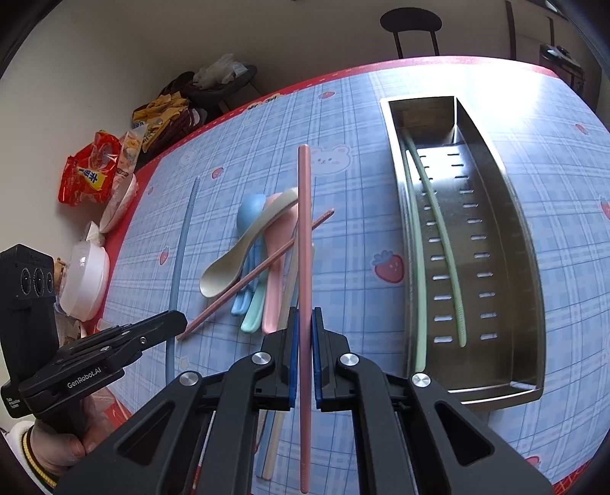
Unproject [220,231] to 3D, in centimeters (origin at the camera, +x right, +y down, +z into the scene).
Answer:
(-10.4, -2.7, 28.0)

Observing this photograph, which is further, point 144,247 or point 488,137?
point 144,247

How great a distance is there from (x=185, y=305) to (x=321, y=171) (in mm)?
226

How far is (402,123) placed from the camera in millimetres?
221

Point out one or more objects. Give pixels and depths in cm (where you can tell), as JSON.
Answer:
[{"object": "long dusty-pink chopstick", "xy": [304, 243], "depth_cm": 11.4}, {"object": "perforated steel tray", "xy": [507, 229]}]

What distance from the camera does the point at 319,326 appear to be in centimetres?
10.0

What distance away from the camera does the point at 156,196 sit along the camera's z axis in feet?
1.418

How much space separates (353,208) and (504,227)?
13.9cm

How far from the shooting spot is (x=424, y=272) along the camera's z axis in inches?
6.30

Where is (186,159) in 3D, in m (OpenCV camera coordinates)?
(-0.258, -0.207, 0.441)

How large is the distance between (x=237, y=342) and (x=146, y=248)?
0.952ft

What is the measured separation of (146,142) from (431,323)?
0.938 meters

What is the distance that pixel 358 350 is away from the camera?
0.161 m

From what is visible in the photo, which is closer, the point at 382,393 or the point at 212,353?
the point at 382,393

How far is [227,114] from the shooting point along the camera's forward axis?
462 mm

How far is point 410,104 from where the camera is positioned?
197mm

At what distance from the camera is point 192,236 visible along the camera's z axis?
0.303m

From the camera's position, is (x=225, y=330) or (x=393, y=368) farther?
(x=225, y=330)
